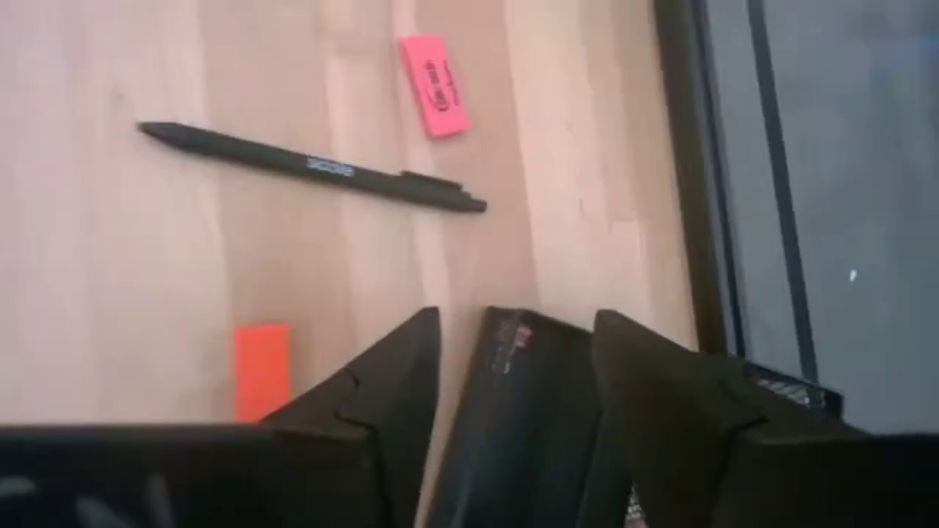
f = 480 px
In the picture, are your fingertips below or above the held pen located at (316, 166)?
below
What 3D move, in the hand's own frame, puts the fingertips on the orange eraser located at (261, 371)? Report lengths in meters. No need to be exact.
left 0.09 m; down 0.05 m; forward 0.07 m
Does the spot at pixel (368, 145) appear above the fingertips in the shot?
yes
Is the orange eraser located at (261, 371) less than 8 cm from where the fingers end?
no
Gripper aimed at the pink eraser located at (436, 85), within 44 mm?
no
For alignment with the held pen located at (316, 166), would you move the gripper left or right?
left
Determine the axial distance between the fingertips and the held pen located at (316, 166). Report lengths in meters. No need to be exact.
0.11 m
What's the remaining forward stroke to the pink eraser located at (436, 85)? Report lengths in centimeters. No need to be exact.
14 cm
